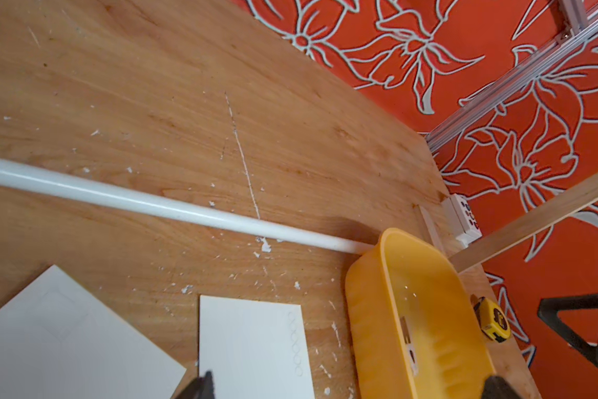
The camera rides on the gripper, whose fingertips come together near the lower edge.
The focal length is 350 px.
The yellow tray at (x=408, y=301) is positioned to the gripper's right.
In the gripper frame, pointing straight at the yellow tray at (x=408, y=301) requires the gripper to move down.
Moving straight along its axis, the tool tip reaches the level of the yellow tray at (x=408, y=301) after 11 in.
